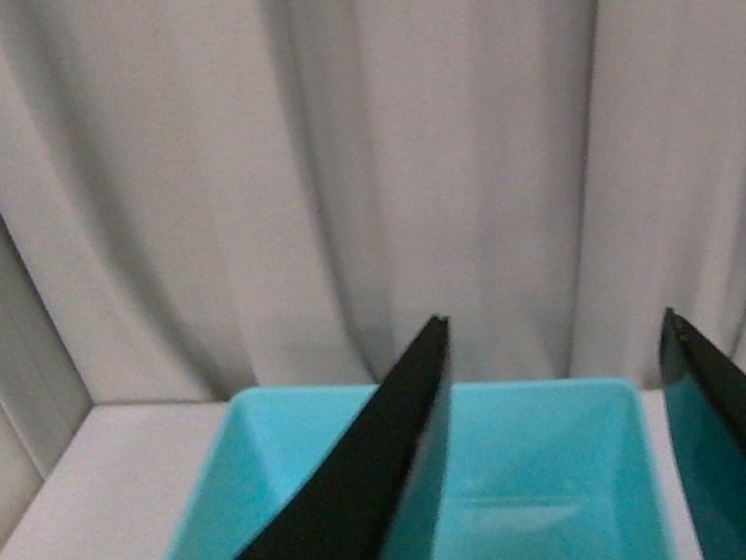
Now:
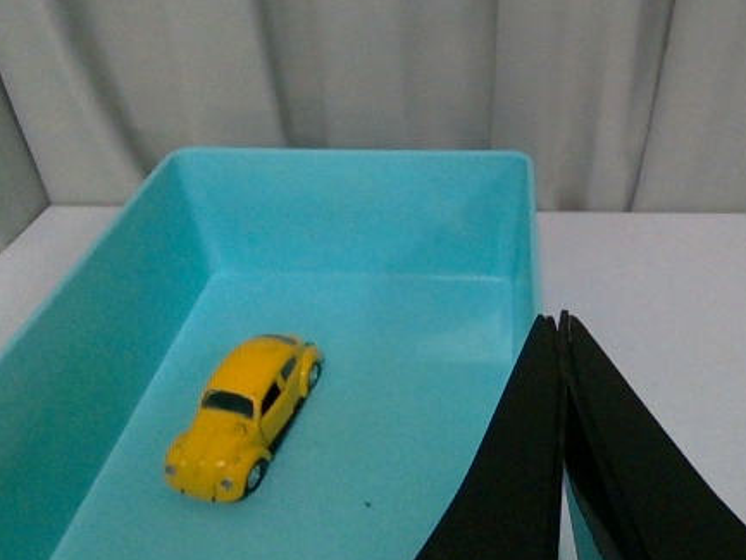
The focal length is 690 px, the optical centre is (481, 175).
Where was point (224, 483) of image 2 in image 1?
out of view
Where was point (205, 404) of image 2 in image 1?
out of view
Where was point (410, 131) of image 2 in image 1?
[488, 322]
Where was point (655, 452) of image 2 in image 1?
on the gripper
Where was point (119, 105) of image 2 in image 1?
[163, 307]
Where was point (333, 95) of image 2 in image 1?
[403, 295]
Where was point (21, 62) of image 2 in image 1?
[54, 278]
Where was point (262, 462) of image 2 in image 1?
out of view
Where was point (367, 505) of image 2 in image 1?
out of view
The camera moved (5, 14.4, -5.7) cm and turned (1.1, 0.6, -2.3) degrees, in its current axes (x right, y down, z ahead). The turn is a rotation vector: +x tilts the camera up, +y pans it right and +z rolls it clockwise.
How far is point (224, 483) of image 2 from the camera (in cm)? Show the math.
Match in image 1: out of view, so can't triangulate
Estimated depth ≈ 33.1 cm
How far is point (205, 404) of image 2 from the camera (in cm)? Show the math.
Match in image 1: out of view, so can't triangulate
Estimated depth ≈ 35.3 cm
